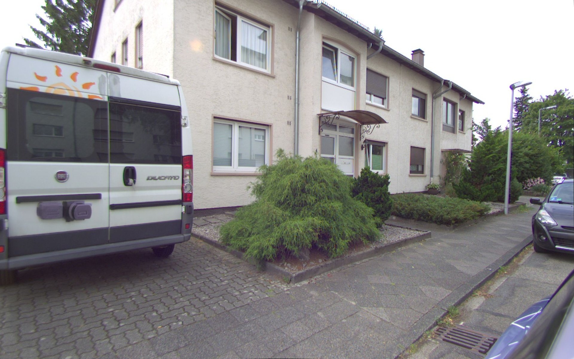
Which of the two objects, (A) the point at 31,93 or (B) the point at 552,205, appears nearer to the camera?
(A) the point at 31,93

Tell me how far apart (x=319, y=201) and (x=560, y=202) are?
5.14m

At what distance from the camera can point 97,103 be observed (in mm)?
3268

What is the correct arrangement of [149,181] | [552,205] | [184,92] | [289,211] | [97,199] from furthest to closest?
[552,205] > [289,211] > [184,92] > [149,181] > [97,199]

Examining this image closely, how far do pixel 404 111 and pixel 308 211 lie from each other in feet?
37.1

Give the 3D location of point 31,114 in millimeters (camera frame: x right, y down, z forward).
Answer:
(-2443, -574, 2880)

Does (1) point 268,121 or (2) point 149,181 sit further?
(1) point 268,121

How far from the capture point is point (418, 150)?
15.1 m

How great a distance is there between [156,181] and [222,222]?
3.19 metres

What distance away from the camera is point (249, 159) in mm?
8375

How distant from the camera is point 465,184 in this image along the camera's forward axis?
39.5 ft

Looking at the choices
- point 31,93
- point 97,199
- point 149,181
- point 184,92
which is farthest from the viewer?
point 184,92

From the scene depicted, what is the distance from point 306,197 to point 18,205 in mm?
3332

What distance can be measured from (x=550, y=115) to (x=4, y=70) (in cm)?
4795

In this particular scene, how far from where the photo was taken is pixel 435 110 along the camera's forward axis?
16.0m

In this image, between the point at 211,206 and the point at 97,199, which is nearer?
the point at 97,199

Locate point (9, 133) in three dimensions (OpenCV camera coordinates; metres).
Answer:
(-2.58, -0.38, 2.79)

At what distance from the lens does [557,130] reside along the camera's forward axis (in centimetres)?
3480

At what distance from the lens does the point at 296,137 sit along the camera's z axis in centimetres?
906

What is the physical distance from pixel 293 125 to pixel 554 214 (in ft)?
20.9

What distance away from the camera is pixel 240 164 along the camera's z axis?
8.13 meters

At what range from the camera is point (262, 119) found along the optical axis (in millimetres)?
8365

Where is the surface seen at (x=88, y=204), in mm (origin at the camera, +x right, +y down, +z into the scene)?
(-2098, 294, 3200)
